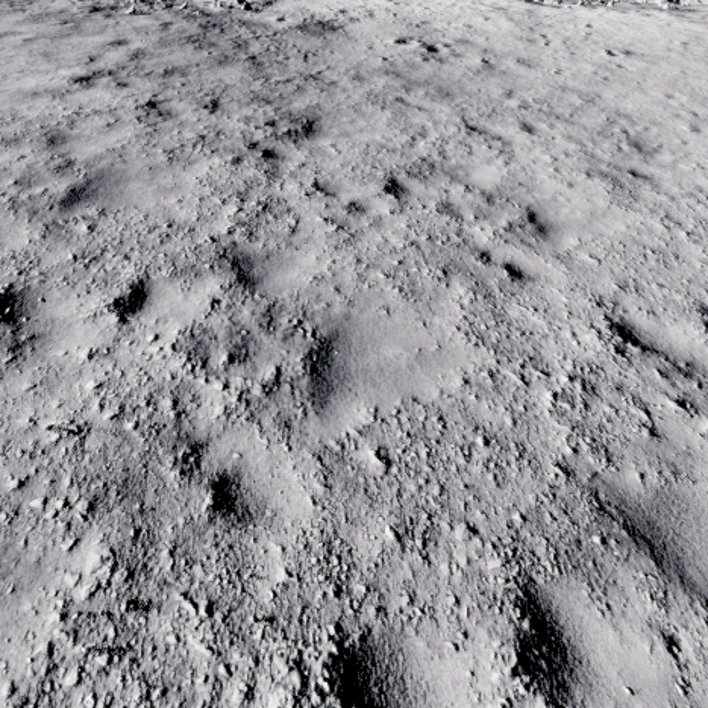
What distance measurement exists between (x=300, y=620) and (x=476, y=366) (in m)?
2.61

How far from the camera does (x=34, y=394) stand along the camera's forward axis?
11.3 ft

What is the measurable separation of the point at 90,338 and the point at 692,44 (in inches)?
745

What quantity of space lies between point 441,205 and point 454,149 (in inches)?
86.9

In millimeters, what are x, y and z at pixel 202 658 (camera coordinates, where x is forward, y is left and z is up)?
(2438, 791, -1578)

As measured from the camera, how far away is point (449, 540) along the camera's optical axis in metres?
3.13

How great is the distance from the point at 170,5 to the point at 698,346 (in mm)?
19803

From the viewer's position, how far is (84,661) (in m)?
2.34

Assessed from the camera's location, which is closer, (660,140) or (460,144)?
(460,144)

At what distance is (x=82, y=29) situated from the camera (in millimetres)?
12230

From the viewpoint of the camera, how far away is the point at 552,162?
826 centimetres

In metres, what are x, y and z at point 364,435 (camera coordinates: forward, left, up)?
(3.64, -0.07, -0.61)

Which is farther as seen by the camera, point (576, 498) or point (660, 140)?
point (660, 140)

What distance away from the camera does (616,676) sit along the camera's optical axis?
270 centimetres

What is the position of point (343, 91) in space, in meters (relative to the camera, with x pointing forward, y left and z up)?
(10.29, 0.26, 5.52)

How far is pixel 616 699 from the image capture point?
2622 millimetres

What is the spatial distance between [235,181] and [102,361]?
3.64 m

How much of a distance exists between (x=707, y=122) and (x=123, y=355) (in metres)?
11.9

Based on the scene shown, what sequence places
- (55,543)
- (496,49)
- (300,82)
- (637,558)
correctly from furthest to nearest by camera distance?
(496,49)
(300,82)
(637,558)
(55,543)

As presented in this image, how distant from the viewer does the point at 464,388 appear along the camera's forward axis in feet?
13.7

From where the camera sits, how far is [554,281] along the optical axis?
5.60 metres

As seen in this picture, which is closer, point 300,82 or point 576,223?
point 576,223

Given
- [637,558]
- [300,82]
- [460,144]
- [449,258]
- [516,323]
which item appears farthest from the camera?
[300,82]
